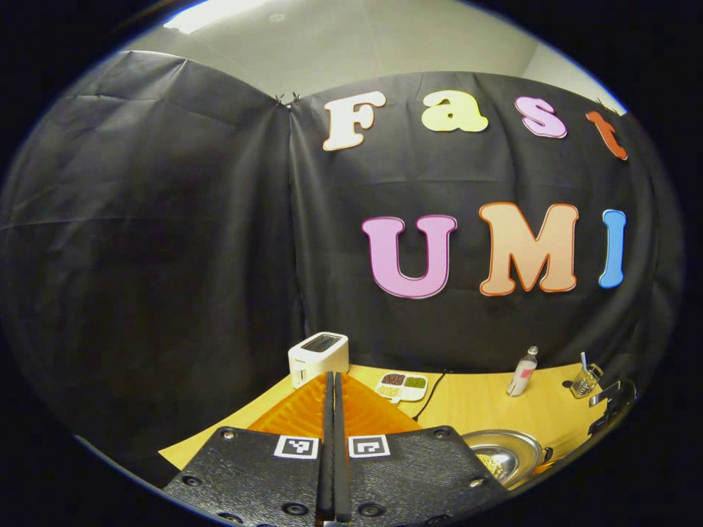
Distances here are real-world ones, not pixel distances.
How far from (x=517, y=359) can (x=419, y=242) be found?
61.0cm

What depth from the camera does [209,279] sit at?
0.625 metres

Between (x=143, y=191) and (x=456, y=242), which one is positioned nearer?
(x=143, y=191)

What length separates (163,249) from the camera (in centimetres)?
49.8

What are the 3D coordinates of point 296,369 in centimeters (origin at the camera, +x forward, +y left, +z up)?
(62.2, 15.9, -36.0)

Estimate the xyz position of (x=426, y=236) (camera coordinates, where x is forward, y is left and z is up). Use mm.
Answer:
(736, -247, 102)

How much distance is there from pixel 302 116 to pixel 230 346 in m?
1.285

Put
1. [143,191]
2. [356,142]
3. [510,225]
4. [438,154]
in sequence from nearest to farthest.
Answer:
1. [143,191]
2. [510,225]
3. [438,154]
4. [356,142]

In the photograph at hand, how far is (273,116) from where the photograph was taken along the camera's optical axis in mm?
925

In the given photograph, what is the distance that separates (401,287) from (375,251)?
0.171m

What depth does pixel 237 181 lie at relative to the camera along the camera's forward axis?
0.741 metres

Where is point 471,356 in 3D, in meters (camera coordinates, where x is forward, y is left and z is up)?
(0.689, -0.431, -0.368)

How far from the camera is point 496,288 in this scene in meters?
0.631

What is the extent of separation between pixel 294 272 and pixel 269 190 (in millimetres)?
409

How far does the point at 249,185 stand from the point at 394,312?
2.517 ft

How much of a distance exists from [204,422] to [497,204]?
4.021 feet

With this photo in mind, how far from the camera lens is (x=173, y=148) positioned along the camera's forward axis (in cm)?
49.5

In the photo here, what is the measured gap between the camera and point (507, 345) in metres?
0.634

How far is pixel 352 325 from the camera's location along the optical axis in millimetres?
904

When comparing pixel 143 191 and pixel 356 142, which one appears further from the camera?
pixel 356 142

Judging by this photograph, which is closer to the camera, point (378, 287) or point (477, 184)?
point (477, 184)

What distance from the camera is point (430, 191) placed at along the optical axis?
28.65 inches

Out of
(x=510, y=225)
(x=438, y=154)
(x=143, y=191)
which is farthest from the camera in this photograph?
(x=438, y=154)
